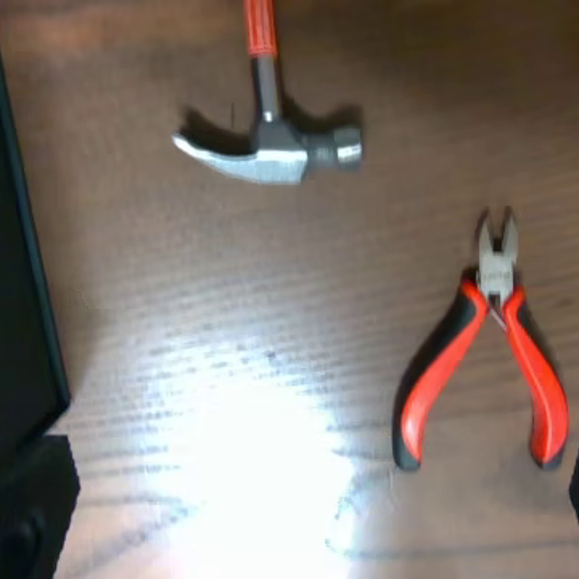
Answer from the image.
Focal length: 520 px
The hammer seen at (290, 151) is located 122 millimetres from the end effector's fingertips.
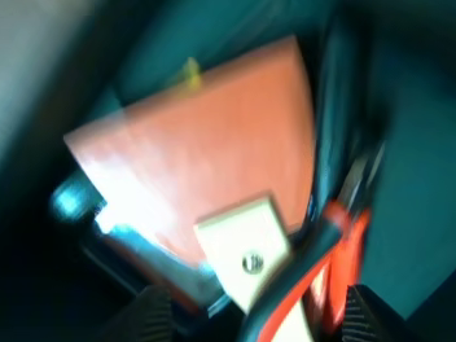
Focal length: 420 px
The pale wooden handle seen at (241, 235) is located 83 millimetres from the end effector's fingertips.
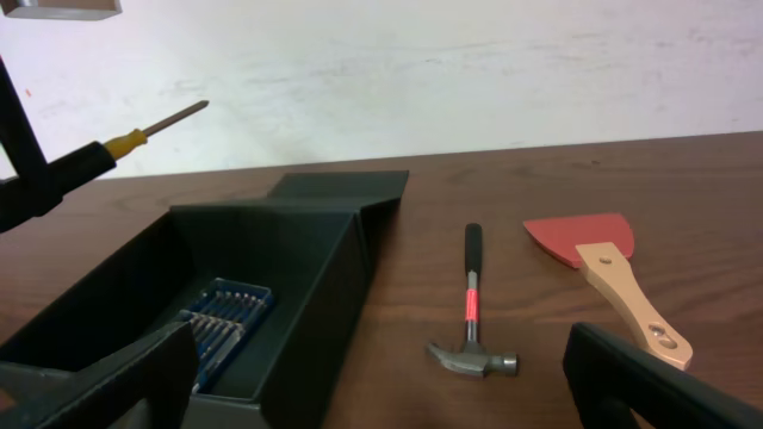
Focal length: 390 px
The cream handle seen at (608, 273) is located 291 millimetres from the end effector's fingertips.
